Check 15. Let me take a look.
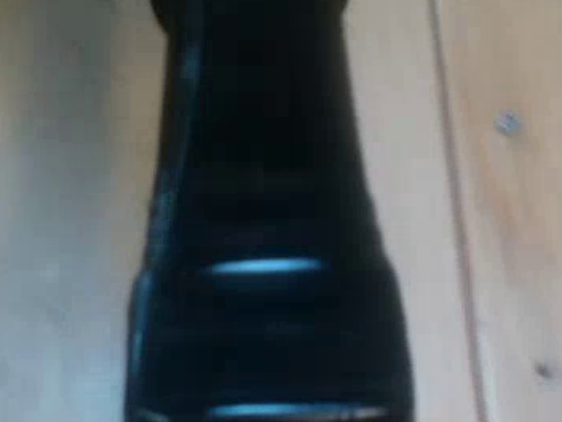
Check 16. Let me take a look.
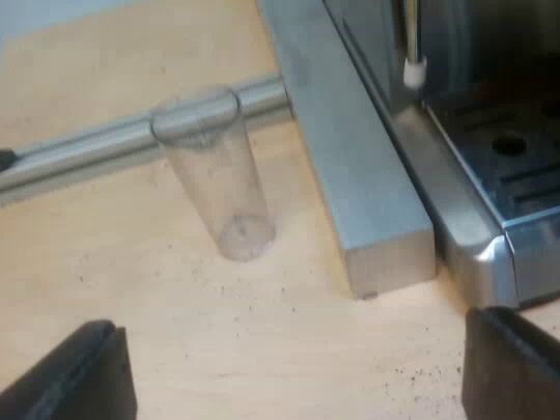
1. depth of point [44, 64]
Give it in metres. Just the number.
0.662
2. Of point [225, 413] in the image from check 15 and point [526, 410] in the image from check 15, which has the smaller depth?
point [225, 413] in the image from check 15
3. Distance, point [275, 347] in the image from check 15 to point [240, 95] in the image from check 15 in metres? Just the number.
0.033
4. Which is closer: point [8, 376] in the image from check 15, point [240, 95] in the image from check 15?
point [240, 95] in the image from check 15
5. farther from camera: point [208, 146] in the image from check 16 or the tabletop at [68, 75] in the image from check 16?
tabletop at [68, 75] in the image from check 16
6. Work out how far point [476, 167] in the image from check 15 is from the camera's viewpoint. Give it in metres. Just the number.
0.272
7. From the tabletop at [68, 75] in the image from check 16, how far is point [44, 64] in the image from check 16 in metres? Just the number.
0.046
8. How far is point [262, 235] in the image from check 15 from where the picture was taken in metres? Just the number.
0.099
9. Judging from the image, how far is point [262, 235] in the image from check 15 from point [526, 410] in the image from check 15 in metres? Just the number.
0.172
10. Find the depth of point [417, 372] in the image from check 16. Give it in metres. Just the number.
0.344
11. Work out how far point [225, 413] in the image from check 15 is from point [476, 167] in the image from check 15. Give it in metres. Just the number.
0.197
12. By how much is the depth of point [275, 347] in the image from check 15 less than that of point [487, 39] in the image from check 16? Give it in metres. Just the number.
0.298
